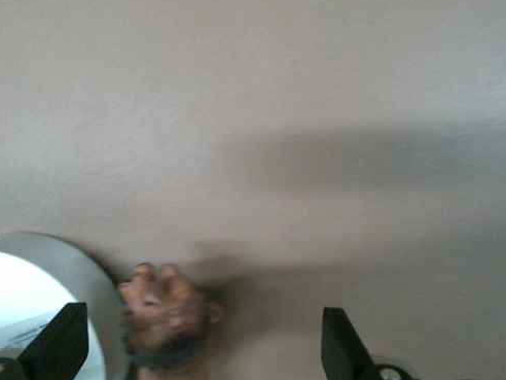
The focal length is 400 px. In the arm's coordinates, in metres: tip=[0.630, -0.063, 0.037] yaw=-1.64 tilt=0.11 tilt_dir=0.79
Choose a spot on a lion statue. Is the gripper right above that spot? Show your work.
Lion statue: at (167, 324)
Spot straight below the gripper: (205, 330)
Error right in the image ≈ -0.010 m
Error up in the image ≈ 0.010 m
Image right, in the arm's axes = (cos(yaw), sin(yaw)) = (cos(-1.64), sin(-1.64)) = (-0.069, -0.998)
Image up, in the arm's axes = (-sin(yaw), cos(yaw)) = (0.998, -0.069)
Move = error right × image right + error up × image up = -0.010 × (-0.069, -0.998) + 0.010 × (0.998, -0.069) = (0.011, 0.009) m
New position = tip + move = (0.630, -0.063) + (0.011, 0.009) = (0.641, -0.054) m
Distance to move = √(0.011² + 0.009²) = 0.014 m
Lined up (within 0.02 m)? 0.014 < 0.02, so yes
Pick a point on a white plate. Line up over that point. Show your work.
White plate: at (12, 309)
Spot straight below the gripper: (205, 330)
Error right in the image ≈ -0.092 m
Error up in the image ≈ 0.003 m
Image right, in the arm's axes = (cos(yaw), sin(yaw)) = (cos(-1.64), sin(-1.64)) = (-0.069, -0.998)
Image up, in the arm's axes = (-sin(yaw), cos(yaw)) = (0.998, -0.069)
Move = error right × image right + error up × image up = -0.092 × (-0.069, -0.998) + 0.003 × (0.998, -0.069) = (0.009, 0.092) m
New position = tip + move = (0.630, -0.063) + (0.009, 0.092) = (0.639, 0.029) m
Distance to move = √(0.009² + 0.092²) = 0.092 m
Already lined up (within 0.02 m)? 0.092 ≥ 0.02, so no
